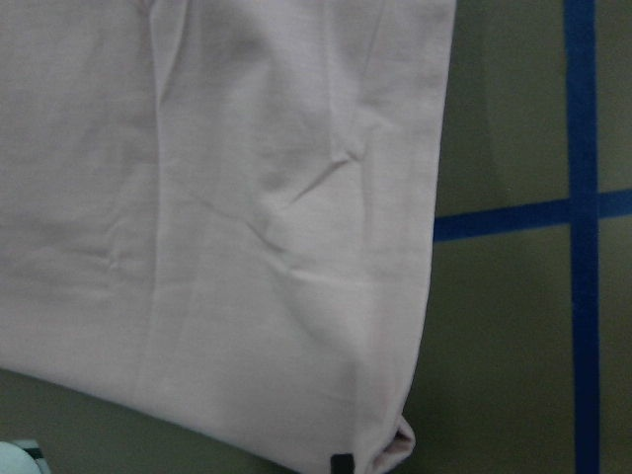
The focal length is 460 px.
Estimate depth: the spot at pixel <160, 298>. (Unit: metres) Round it.
0.20
Find out if the spot at pixel <79, 158> is farther than 0.3 metres from the camera
(Y/N)
N
The spot at pixel <159, 352> — depth? (Unit: metres) Round it.
0.21
Please report the distance between the lens and the spot at pixel <197, 365>. (Unit: metres) Round it.
0.20
Find the real distance, not the image one, between the spot at pixel <197, 365> and the spot at pixel <597, 154>. (Unit: metres) Round it.
0.18
